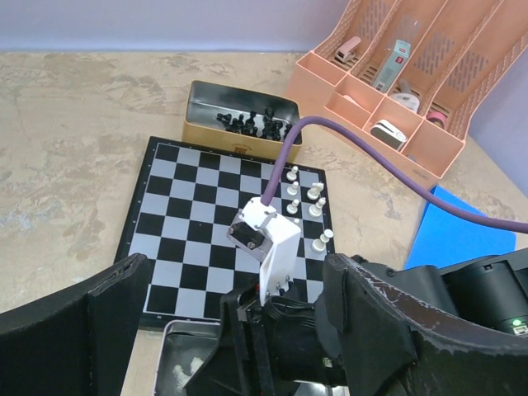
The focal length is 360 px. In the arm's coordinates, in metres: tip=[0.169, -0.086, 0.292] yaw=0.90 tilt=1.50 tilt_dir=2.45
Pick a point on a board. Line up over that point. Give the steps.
Board: at (199, 181)
Spot straight below the gripper: (184, 390)
Gap right in the image ≈ -0.014 m, after correcting for the viewing angle (in raw pixels, the point is right of the landing spot)
Gap up in the image ≈ 0.264 m
Image right, in the arm's axes = (cos(yaw), sin(yaw)) = (cos(0.90), sin(0.90)) = (0.622, 0.783)
Image up, in the arm's axes = (-sin(yaw), cos(yaw)) = (-0.783, 0.622)
Move = gap right * image right + gap up * image up = -0.014 * (0.622, 0.783) + 0.264 * (-0.783, 0.622) = (-0.215, 0.153) m
Target = tip + move = (0.169, -0.086) + (-0.215, 0.153) = (-0.046, 0.067) m
Distance to move = sqrt((-0.215)^2 + 0.153^2) = 0.264 m
Lined up already (within 0.02 m)? 0.264 >= 0.02, so no
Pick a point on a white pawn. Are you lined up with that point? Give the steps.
White pawn: at (320, 242)
Spot straight below the gripper: (184, 390)
Gap right in the image ≈ 0.161 m
Gap up in the image ≈ 0.188 m
Image right, in the arm's axes = (cos(yaw), sin(yaw)) = (cos(0.90), sin(0.90)) = (0.622, 0.783)
Image up, in the arm's axes = (-sin(yaw), cos(yaw)) = (-0.783, 0.622)
Move = gap right * image right + gap up * image up = 0.161 * (0.622, 0.783) + 0.188 * (-0.783, 0.622) = (-0.047, 0.243) m
Target = tip + move = (0.169, -0.086) + (-0.047, 0.243) = (0.122, 0.157) m
Distance to move = sqrt((-0.047)^2 + 0.243^2) = 0.248 m
Lined up (within 0.02 m)? 0.248 >= 0.02, so no
